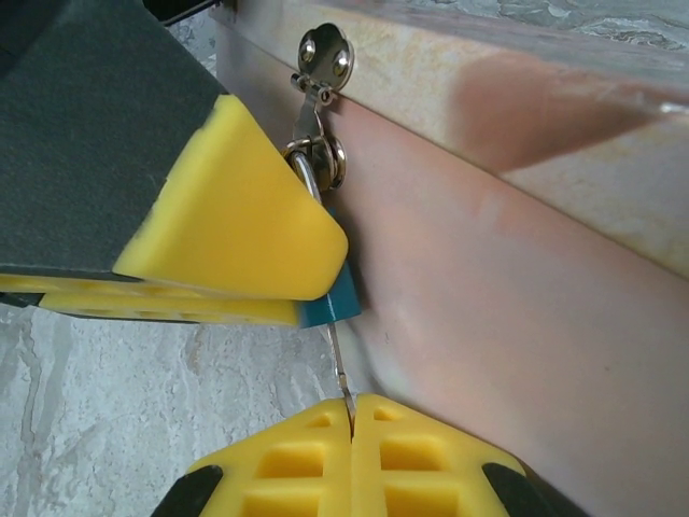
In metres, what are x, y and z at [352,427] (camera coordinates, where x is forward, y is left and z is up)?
(0.078, -0.001, -0.031)

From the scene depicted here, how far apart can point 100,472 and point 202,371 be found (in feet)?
0.215

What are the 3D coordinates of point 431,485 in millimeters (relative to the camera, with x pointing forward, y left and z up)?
(59, -12, -32)

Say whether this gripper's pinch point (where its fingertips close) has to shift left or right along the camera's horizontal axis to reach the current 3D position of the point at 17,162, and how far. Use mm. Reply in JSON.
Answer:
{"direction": "left", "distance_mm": 41}

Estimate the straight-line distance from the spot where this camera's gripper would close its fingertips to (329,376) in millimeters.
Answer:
115

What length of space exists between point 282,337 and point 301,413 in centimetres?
14.9

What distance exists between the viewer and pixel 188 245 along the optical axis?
6.4cm

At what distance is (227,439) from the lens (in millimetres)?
199

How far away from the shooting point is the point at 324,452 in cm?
6.9

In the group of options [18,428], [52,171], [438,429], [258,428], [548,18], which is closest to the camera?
[52,171]

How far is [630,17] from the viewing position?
0.323m

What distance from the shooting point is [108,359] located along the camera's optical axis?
250 millimetres

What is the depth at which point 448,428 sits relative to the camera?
7.4 cm

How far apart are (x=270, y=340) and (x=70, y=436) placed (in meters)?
0.118

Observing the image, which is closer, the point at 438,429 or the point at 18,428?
the point at 438,429

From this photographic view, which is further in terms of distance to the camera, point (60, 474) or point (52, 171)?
point (60, 474)

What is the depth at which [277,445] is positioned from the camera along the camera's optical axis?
72 mm

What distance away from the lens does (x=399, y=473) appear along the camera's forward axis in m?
0.062

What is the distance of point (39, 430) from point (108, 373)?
0.143 feet

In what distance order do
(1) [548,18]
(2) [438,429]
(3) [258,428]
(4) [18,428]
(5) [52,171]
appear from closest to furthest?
(5) [52,171] < (2) [438,429] < (3) [258,428] < (4) [18,428] < (1) [548,18]

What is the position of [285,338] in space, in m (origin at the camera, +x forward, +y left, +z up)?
(0.227, 0.033, -0.044)

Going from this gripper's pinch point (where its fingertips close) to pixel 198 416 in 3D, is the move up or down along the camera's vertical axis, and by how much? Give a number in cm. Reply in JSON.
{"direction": "down", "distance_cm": 4.4}

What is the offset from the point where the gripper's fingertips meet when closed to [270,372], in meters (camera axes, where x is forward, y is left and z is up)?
(0.123, 0.040, -0.023)

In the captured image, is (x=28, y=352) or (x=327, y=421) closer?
(x=327, y=421)

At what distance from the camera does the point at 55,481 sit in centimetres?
20.8
